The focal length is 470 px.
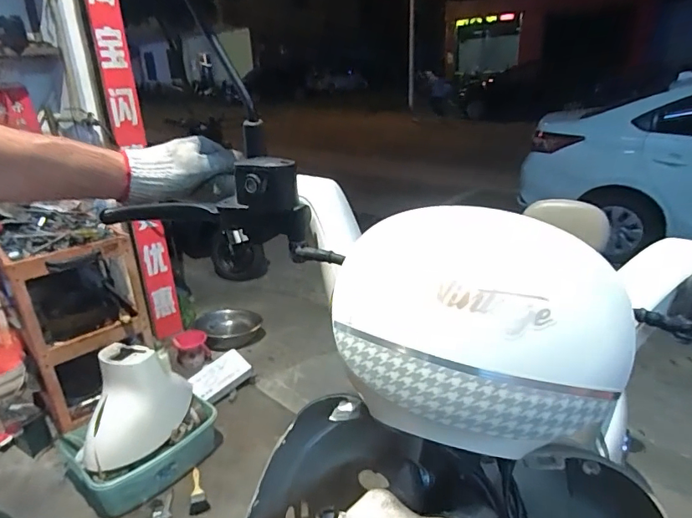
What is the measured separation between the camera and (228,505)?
146.9cm

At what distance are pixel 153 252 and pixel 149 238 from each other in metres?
0.08

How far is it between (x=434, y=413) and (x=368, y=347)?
5.7 cm

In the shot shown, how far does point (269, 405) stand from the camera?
193.3 cm

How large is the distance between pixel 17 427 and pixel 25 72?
1380 millimetres

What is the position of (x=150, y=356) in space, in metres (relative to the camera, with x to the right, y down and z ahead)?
(-0.650, 0.324, 1.529)

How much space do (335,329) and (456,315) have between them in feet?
0.33

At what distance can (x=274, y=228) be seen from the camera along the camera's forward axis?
15.68 inches

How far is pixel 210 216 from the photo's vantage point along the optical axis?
0.41 metres

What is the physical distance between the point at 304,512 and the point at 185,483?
1271 millimetres

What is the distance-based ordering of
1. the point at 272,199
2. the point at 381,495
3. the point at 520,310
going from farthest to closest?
the point at 272,199 → the point at 381,495 → the point at 520,310

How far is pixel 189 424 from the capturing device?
1623mm

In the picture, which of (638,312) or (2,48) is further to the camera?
(2,48)

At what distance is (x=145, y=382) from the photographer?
58.96 inches

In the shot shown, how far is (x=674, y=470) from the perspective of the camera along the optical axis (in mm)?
1820

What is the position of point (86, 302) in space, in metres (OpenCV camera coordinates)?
(-1.101, 0.186, 1.947)

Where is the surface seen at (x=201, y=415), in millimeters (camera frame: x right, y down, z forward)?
(-525, 568, 1676)

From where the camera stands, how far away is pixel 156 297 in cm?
228.3

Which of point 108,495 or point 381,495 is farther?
point 108,495

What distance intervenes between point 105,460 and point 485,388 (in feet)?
5.07

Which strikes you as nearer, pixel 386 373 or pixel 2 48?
pixel 386 373

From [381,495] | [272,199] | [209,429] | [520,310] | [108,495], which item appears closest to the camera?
[520,310]

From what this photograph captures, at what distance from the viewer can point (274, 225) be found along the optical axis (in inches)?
15.54
